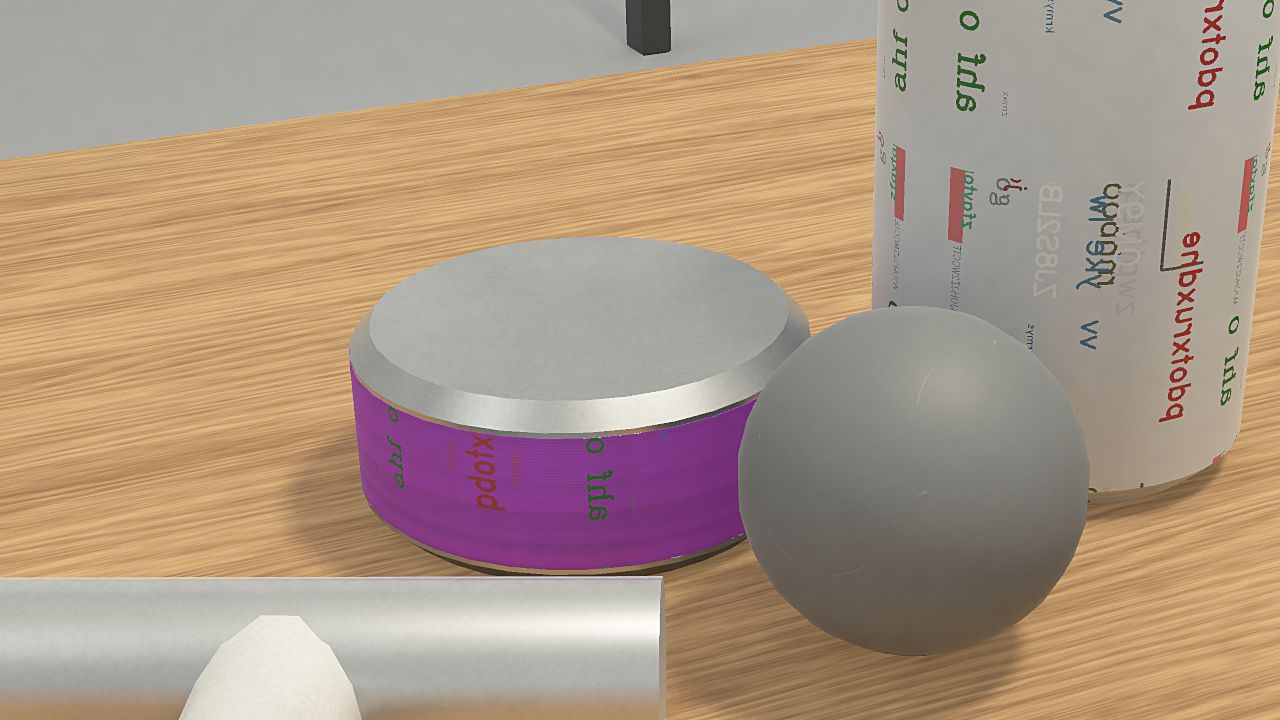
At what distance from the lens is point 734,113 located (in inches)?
22.77

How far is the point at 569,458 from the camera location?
0.32 meters

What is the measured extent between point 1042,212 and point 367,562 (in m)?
0.13

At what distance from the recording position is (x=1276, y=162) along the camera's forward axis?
0.52m

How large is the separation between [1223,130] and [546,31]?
2786 mm

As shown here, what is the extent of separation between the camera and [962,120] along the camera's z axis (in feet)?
1.06

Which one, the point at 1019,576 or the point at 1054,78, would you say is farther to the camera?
the point at 1054,78

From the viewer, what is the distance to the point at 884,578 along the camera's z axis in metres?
0.28

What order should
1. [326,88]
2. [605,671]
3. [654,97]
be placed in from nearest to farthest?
1. [605,671]
2. [654,97]
3. [326,88]

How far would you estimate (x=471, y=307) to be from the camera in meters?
0.35

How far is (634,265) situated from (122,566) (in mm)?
111

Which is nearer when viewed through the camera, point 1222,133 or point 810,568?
point 810,568

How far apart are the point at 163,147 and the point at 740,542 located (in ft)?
0.95

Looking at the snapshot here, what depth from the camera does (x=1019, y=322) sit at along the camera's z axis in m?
0.33

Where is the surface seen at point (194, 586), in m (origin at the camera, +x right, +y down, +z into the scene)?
(-0.066, 0.033, 0.281)

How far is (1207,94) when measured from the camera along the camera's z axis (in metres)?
0.32

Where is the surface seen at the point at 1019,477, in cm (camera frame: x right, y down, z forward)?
(5.5, 1.7, 27.8)
